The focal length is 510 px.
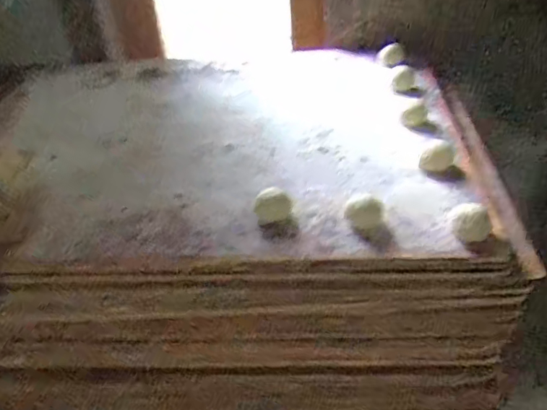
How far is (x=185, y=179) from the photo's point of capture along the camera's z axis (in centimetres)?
51.9

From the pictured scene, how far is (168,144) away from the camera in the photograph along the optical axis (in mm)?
566

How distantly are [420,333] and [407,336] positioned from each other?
1.2cm

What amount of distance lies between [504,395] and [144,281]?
1.183 ft

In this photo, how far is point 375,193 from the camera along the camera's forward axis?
0.455 meters

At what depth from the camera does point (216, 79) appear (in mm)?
720

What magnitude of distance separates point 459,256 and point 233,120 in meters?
0.314

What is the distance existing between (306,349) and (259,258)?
11.8 centimetres

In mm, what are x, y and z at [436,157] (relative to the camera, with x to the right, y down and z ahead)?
(156, -46, 486)

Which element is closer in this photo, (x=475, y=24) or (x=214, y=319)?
(x=214, y=319)

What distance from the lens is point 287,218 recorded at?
1.425ft

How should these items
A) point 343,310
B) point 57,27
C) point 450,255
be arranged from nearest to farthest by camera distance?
point 450,255 < point 343,310 < point 57,27

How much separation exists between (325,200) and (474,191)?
0.446 ft

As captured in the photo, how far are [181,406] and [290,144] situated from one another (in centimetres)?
29.5

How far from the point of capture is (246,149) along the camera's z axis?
54.8cm

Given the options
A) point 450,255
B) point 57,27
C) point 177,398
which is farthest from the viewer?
point 57,27

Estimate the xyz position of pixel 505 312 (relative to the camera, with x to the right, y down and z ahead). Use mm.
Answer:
(199, 92, 433)

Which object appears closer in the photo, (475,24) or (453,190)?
(453,190)

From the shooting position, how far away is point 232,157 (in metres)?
0.541

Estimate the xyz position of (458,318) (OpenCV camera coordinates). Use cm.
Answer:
(16.1, 9.9, 44.0)

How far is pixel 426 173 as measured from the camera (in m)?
0.477

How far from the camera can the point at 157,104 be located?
650mm

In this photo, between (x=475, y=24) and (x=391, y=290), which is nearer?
(x=391, y=290)
